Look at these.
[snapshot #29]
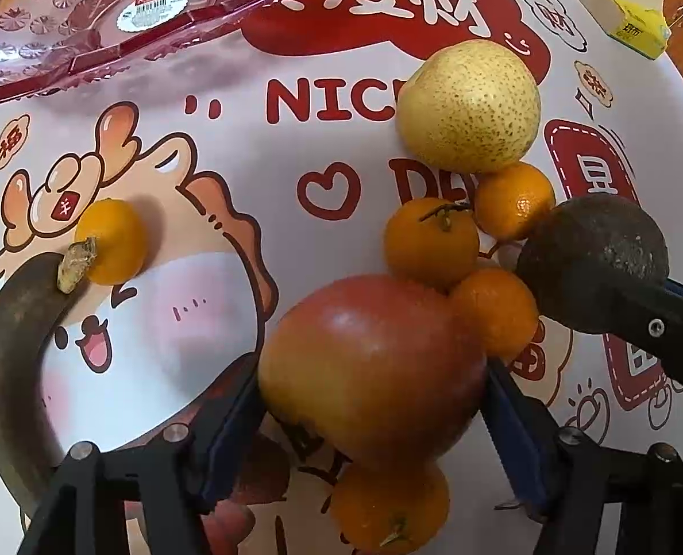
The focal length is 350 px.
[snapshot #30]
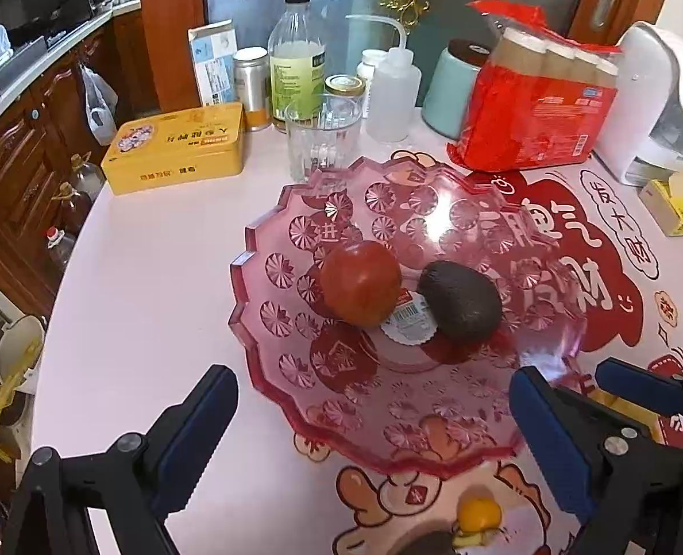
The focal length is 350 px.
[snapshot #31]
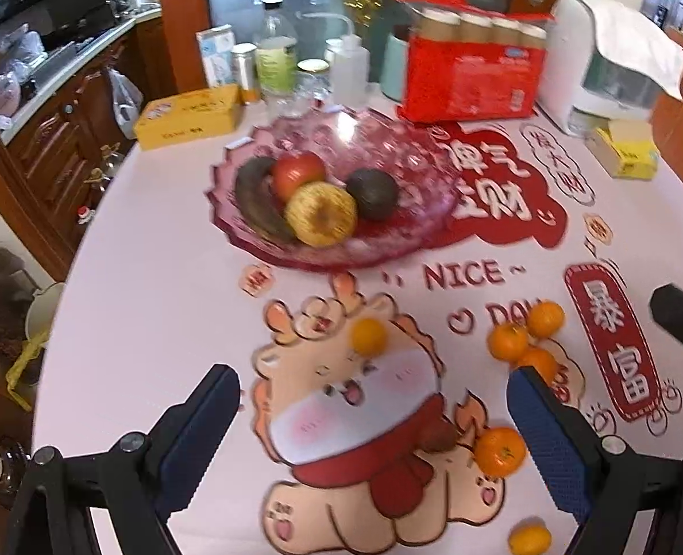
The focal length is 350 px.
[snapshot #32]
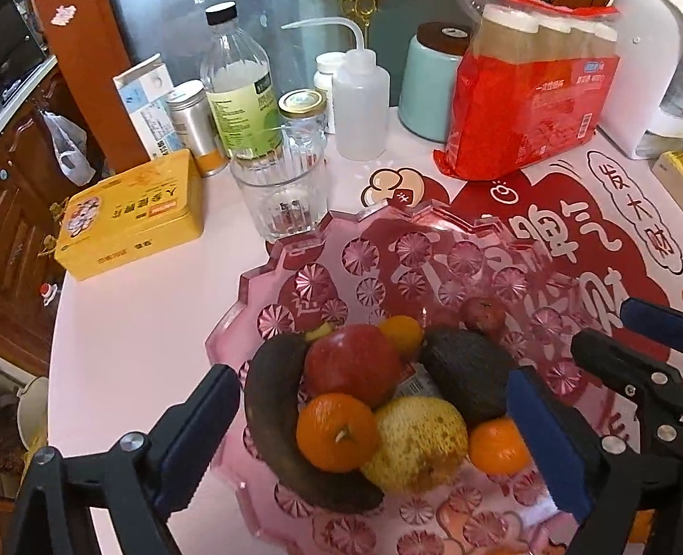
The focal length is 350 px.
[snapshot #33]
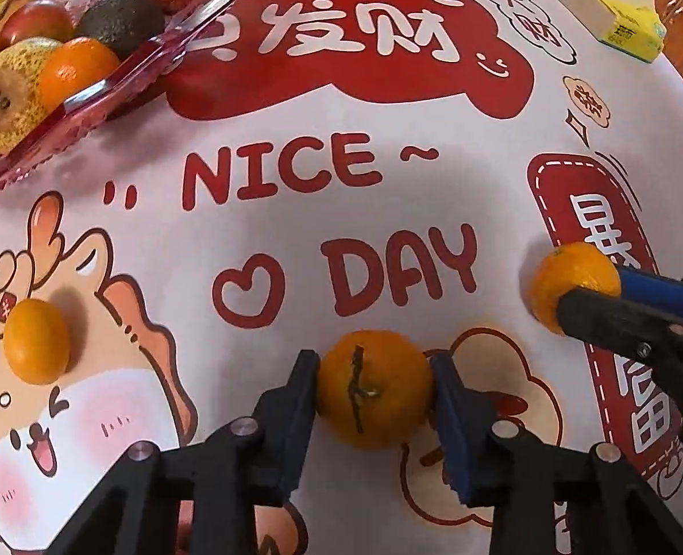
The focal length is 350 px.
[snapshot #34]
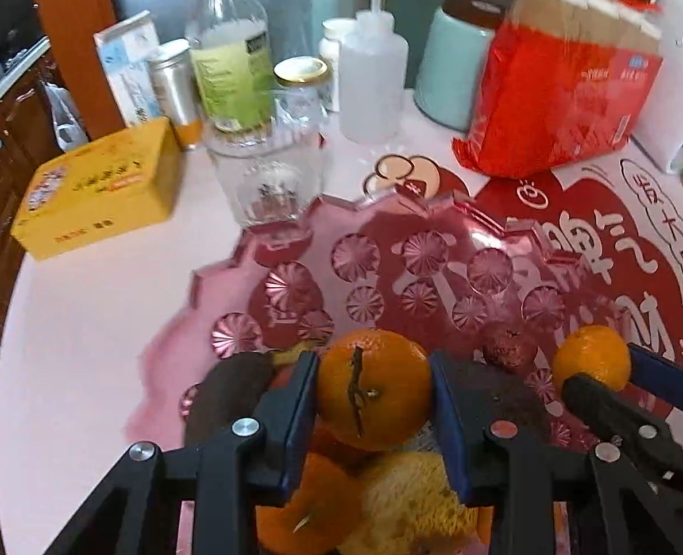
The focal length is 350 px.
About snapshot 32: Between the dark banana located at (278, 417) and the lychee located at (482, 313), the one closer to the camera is the dark banana.
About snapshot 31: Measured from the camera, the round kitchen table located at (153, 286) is 365 mm away.
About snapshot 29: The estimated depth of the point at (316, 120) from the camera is 167 mm.
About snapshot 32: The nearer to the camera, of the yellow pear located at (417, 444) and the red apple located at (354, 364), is the yellow pear.
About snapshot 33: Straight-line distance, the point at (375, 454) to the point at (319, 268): 76 mm.
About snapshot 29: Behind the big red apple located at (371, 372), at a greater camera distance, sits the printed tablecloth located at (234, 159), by 76 mm.
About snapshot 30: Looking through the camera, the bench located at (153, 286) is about 311 mm away.
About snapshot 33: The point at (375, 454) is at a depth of 121 mm.
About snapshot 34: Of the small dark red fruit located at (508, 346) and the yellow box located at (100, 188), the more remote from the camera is the yellow box.
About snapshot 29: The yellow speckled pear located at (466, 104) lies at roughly 113 mm from the camera.
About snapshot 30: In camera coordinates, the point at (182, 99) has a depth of 453 mm.
